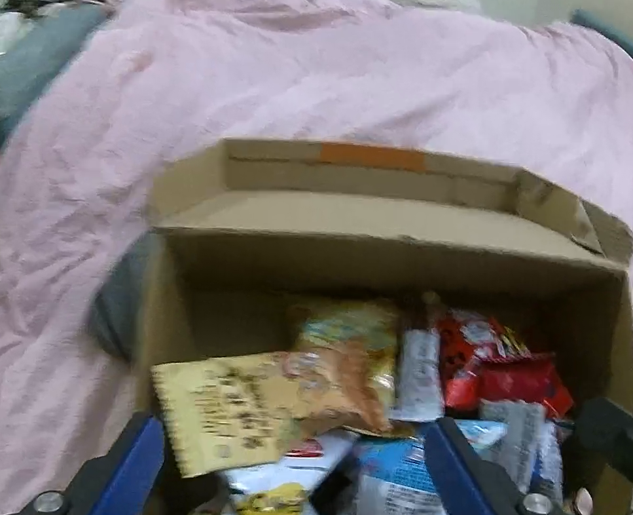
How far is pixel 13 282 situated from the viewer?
12.29 inches

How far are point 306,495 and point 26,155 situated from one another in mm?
420

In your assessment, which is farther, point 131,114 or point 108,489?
point 131,114

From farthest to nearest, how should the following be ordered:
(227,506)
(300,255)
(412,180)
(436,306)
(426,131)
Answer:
(426,131) → (412,180) → (436,306) → (300,255) → (227,506)

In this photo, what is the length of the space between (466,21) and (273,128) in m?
0.666

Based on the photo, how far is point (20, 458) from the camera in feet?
0.735

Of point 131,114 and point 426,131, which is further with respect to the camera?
point 426,131

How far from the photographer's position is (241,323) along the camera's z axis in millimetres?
275

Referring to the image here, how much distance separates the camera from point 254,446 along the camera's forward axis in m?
0.155

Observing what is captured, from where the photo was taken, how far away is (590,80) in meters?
0.721

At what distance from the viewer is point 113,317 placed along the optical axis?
11.57 inches

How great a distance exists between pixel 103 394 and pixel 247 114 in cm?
40.2

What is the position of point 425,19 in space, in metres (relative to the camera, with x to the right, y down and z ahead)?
(0.258, -0.562, 0.802)

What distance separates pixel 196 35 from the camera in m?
0.646

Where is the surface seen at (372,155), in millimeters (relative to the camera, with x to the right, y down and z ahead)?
(50, -92, 355)

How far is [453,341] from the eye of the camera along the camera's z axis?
0.715 ft

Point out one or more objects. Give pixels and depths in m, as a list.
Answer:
- red packet [505,366]: 0.194 m
- tan packet [237,411]: 0.165 m
- open cardboard box [355,274]: 0.233 m

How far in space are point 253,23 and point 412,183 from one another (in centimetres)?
61.7
